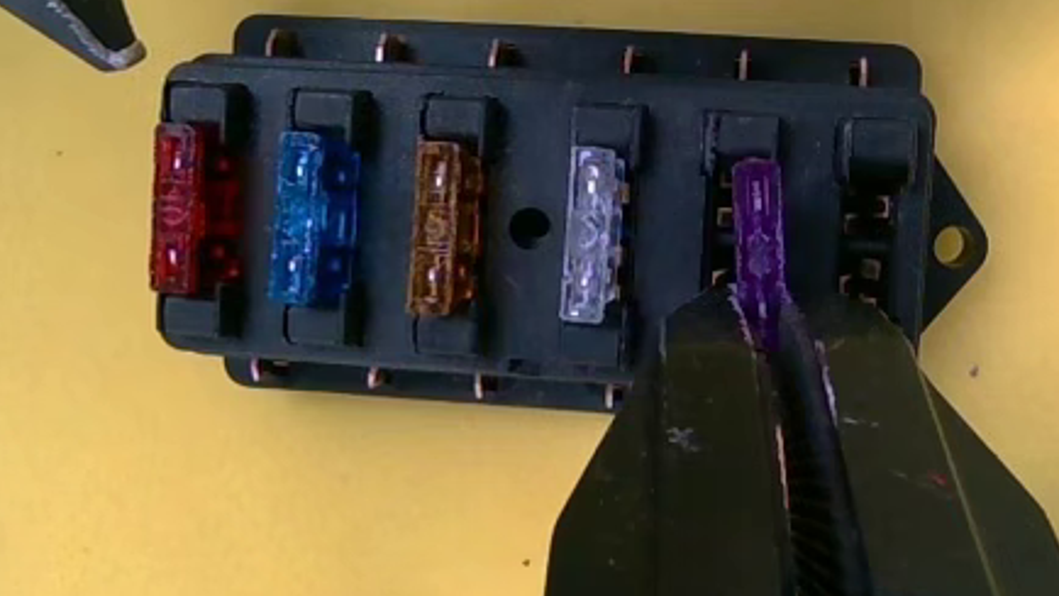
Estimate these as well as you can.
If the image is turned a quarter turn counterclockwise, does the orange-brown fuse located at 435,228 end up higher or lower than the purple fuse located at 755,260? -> lower
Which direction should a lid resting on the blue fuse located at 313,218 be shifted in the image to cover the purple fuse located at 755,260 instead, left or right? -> right
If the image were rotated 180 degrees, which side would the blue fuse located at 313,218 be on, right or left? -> right
